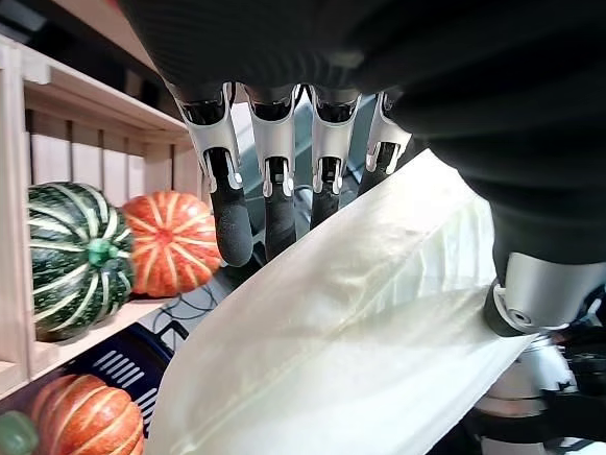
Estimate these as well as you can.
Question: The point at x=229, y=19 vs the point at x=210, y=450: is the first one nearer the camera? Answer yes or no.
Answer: Yes

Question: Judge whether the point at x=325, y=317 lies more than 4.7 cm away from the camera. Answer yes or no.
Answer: Yes

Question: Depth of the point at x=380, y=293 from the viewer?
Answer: 10 cm

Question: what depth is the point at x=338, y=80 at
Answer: 8 cm

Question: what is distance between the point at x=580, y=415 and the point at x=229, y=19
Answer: 23 cm

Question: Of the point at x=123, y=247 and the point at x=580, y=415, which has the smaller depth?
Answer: The point at x=580, y=415

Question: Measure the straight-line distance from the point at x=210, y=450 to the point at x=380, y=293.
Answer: 7 cm

